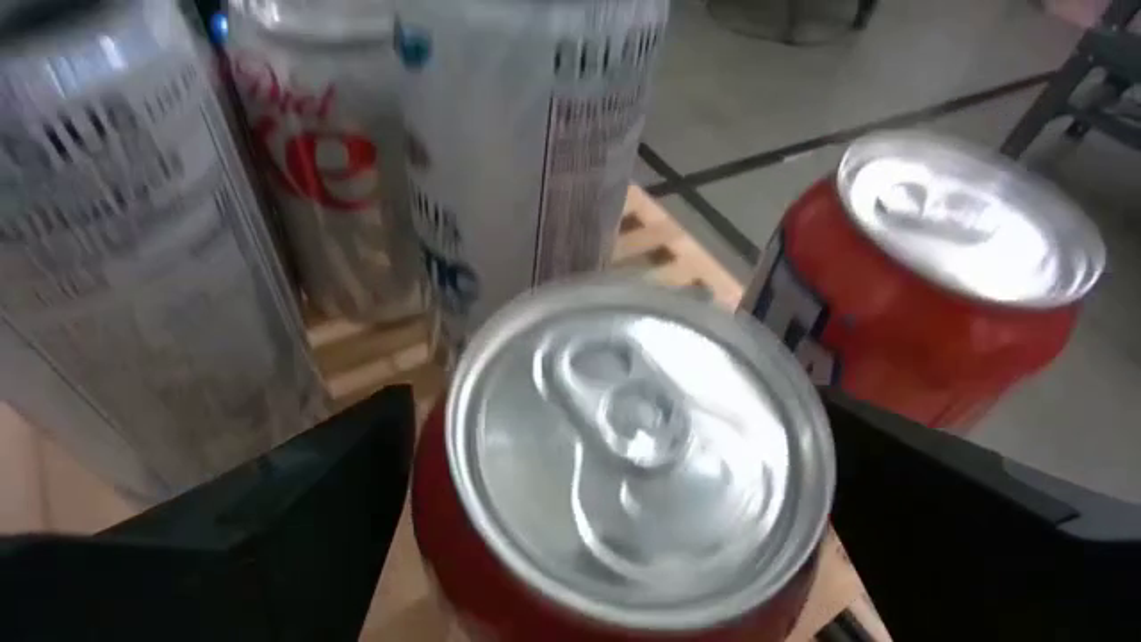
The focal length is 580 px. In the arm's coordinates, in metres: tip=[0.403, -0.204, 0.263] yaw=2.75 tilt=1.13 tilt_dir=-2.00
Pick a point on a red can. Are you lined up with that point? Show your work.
Red can: at (637, 428)
Spot straight below the gripper: (622, 414)
Gap right in the image ≈ -0.003 m
Gap up in the image ≈ -0.022 m
Image right, in the arm's axes = (cos(yaw), sin(yaw)) = (cos(2.75), sin(2.75)) = (-0.924, 0.382)
Image up, in the arm's axes = (-sin(yaw), cos(yaw)) = (-0.382, -0.924)
Move = gap right × image right + gap up × image up = -0.003 × (-0.924, 0.382) + (-0.022) × (-0.382, -0.924) = (0.011, 0.019) m
New position = tip + move = (0.403, -0.204) + (0.011, 0.019) = (0.414, -0.185) m
Distance to move = √(0.011² + 0.019²) = 0.022 m
Lined up (within 0.02 m)? 0.022 ≥ 0.02, so no
